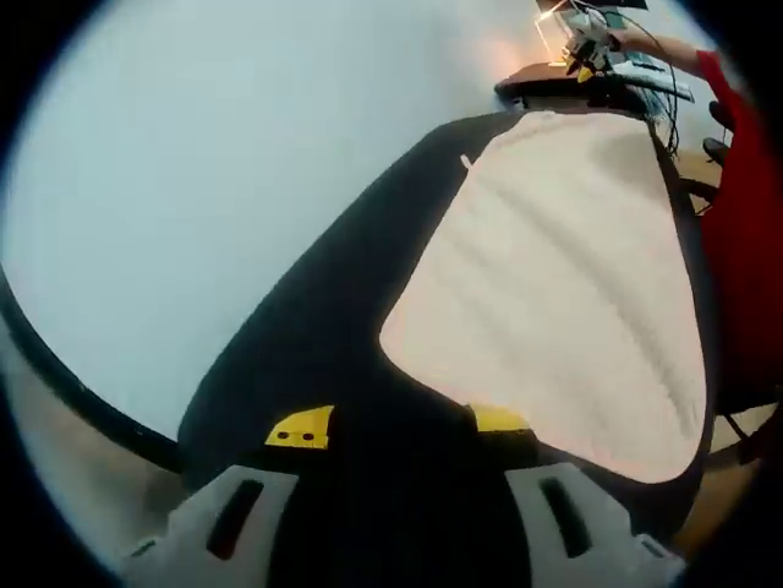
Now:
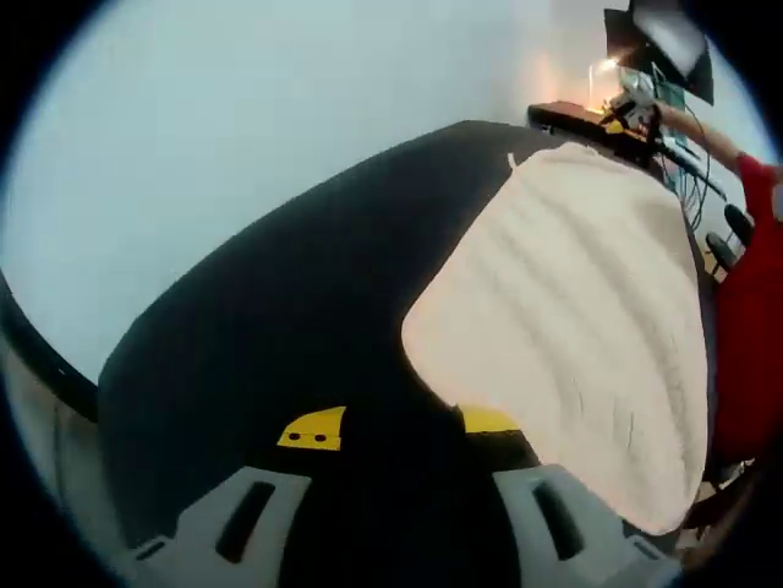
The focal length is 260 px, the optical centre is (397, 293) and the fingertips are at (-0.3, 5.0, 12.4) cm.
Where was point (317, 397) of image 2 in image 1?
[307, 400]
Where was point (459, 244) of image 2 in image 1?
[420, 259]
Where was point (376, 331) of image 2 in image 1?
[357, 343]
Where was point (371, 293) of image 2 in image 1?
[351, 314]
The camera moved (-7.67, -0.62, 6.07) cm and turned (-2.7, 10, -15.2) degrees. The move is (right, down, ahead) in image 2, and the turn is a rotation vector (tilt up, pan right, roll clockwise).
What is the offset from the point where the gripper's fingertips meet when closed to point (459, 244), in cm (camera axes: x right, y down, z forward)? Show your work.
In image 1: (420, 259)
Lens distortion: small
With the camera's turn undone = (420, 259) rotated by (2.7, -10, 15.2) degrees = (385, 248)
Shift in x = 385 − 459 = -74 px
Pixels from centre = 385 − 397 = -12 px
Depth = (focal length × move right − pixels from centre × move ahead) ÷ shift = (260 × (-7.67) − (-12) × 6.07) ÷ (-74) = (-1994.2 − (-72.84)) ÷ (-74) = -1921.36 ÷ (-74) = 26.0 cm
Right of the camera ≈ 6.3 cm
Down from the camera ≈ -5.1 cm
From the fingertips = (right, down, depth) − fingertips = (6.3, -5.1, 26.0) − (-0.3, 5.0, 12.4) = (6.6, -10.1, 13.6) cm
Would the fingertips close on that exact spot? no
